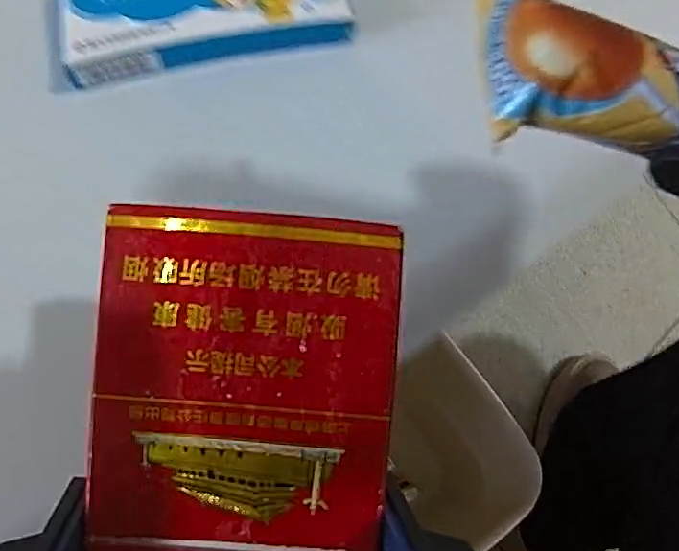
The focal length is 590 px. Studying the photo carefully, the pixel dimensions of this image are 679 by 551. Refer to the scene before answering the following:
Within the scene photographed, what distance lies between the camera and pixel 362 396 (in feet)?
0.336

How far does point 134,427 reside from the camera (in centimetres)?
9.5

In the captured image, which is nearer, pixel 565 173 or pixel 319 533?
pixel 319 533

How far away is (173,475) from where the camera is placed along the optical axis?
9.5 centimetres

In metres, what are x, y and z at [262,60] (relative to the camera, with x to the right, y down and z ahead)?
(-0.027, -0.083, 0.216)

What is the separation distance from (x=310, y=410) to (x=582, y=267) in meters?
0.772

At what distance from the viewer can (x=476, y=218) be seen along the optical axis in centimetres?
20.5

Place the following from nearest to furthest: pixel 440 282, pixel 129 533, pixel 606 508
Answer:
pixel 129 533 → pixel 440 282 → pixel 606 508

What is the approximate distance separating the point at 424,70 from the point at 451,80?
1.1cm

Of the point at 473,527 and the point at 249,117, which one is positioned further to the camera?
the point at 473,527

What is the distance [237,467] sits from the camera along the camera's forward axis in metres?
0.097

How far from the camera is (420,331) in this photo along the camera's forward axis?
0.192m

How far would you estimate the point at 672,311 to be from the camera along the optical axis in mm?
791

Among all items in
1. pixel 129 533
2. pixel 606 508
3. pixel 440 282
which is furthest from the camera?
pixel 606 508

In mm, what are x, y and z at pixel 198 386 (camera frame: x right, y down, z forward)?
(-24, 19, 98)

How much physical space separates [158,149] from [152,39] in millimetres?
41

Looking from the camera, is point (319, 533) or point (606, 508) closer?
point (319, 533)

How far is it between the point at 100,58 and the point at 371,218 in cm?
11.2

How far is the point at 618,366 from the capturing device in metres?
0.752

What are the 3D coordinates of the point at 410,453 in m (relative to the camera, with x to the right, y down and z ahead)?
(0.087, 0.204, 0.661)

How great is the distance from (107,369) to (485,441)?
496 millimetres

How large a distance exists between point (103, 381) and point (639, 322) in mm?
835

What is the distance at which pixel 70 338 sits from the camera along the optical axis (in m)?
0.176
